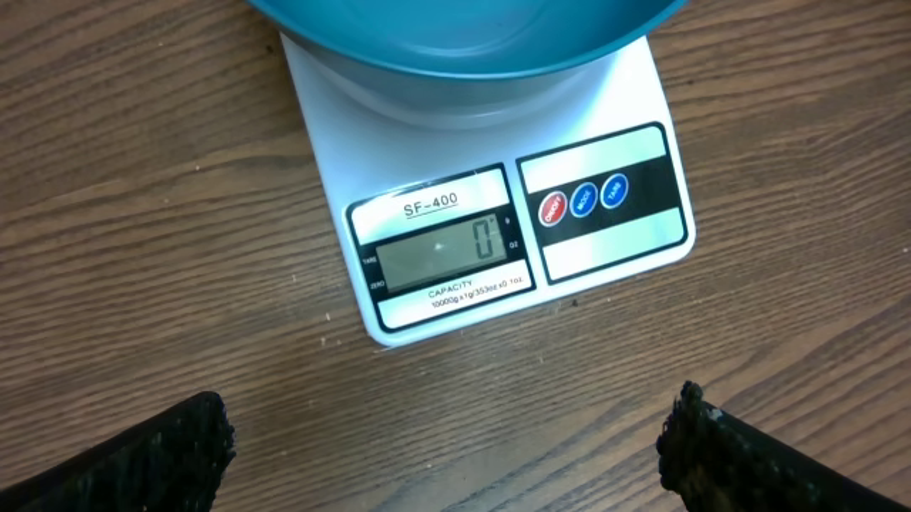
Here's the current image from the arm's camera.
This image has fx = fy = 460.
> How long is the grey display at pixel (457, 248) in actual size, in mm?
52 millimeters
